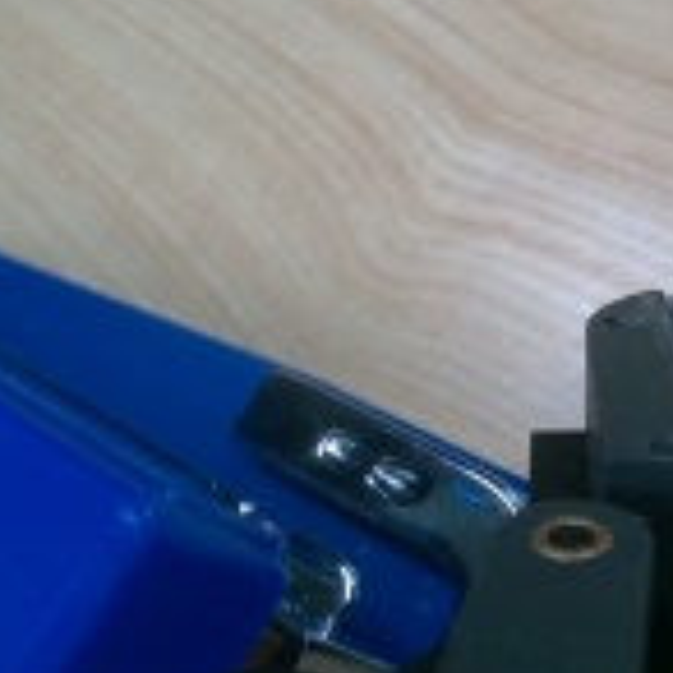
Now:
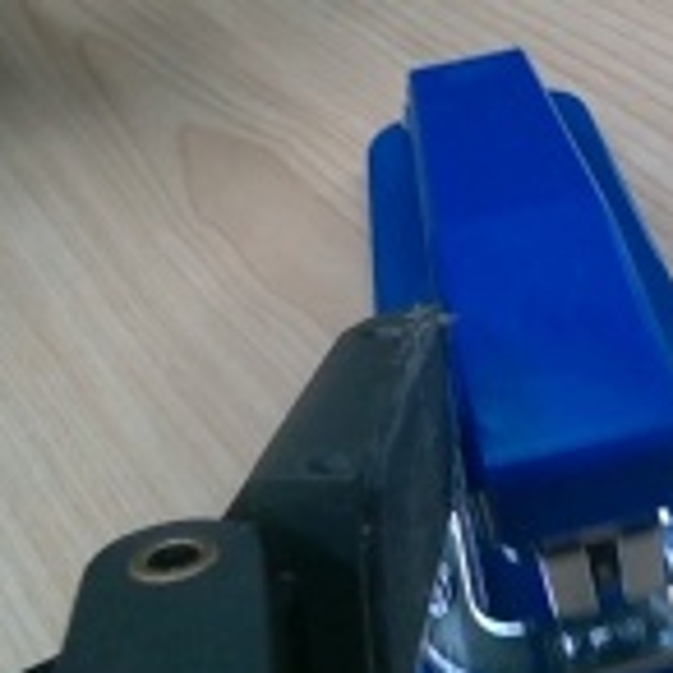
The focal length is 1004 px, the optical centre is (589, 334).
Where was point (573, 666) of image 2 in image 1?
out of view
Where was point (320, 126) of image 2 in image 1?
out of view
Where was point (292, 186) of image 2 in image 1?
out of view
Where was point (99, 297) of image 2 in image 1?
out of view
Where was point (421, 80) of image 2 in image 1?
moved
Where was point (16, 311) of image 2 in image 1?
out of view
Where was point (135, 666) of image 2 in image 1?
on the gripper
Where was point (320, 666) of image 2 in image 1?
on the gripper
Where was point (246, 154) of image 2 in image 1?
out of view
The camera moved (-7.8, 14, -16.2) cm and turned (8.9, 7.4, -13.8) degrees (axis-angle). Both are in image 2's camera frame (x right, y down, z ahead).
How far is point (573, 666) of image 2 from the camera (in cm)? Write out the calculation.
In image 1: out of view, so can't triangulate
Depth ≈ 13.3 cm
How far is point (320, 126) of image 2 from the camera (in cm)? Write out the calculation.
In image 1: out of view, so can't triangulate
Depth ≈ 23.5 cm
